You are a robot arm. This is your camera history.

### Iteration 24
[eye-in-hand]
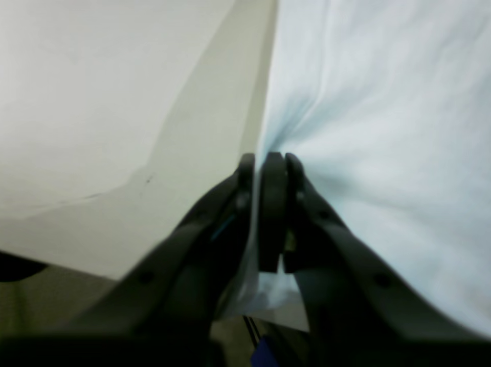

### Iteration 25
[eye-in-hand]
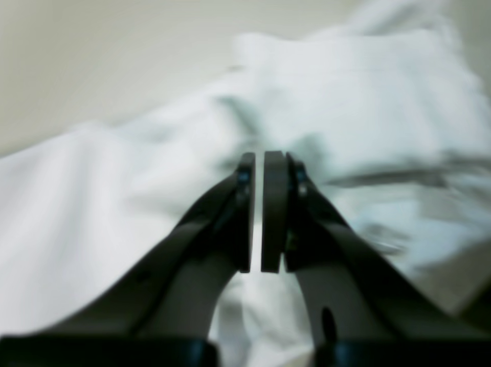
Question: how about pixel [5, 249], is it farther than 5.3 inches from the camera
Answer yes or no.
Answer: yes

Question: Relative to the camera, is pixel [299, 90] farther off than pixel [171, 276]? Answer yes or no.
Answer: yes

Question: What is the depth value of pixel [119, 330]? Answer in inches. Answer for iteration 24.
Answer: Pixel [119, 330] appears at a camera distance of 2.0 inches.

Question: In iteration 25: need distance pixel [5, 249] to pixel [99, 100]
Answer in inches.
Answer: Taking depth into account, pixel [5, 249] and pixel [99, 100] are 4.3 inches apart.

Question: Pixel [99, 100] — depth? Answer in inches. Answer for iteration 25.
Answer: The distance between the camera and pixel [99, 100] comes out to 8.0 inches.

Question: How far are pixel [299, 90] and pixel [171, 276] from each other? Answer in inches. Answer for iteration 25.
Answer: Going straight from pixel [299, 90] to pixel [171, 276] covers 7.6 inches.

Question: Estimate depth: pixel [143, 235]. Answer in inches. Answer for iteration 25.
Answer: The distance between the camera and pixel [143, 235] comes out to 7.7 inches.

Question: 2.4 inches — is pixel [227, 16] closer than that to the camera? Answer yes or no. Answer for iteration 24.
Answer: no

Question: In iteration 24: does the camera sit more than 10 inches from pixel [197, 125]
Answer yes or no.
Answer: no

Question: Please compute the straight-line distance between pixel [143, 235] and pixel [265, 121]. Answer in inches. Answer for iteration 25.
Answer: Measured in 3D, the distance from pixel [143, 235] to pixel [265, 121] is 4.8 inches.

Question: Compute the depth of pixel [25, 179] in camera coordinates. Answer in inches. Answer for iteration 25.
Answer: Measured from the camera, pixel [25, 179] is 7.4 inches away.

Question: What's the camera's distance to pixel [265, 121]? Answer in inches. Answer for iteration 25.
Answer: The picture puts pixel [265, 121] at a depth of 8.6 inches.

